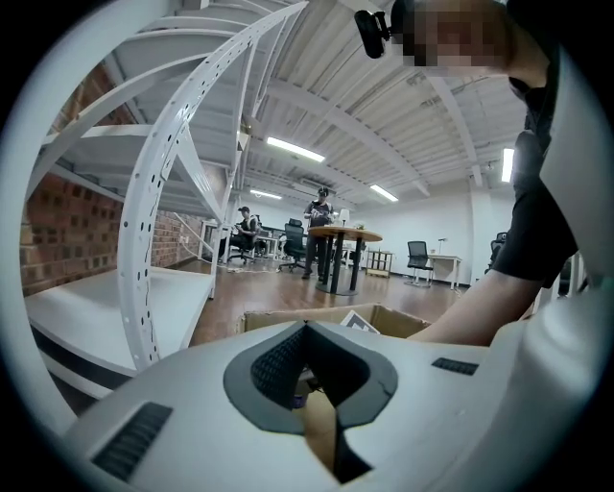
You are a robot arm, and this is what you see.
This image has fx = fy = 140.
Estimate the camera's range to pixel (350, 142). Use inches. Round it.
Looking through the camera, pixel (350, 142) is about 109in away.
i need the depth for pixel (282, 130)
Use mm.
The camera sees pixel (282, 130) at a depth of 2617mm.
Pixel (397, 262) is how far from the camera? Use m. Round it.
Pixel (397, 262) sits 4.36m from the camera.
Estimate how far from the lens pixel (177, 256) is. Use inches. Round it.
Pixel (177, 256) has a depth from the camera of 55in.
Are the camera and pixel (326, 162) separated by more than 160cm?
Yes
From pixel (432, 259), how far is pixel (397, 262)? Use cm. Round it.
The vector from pixel (432, 259) to pixel (397, 262) has a length of 119cm.
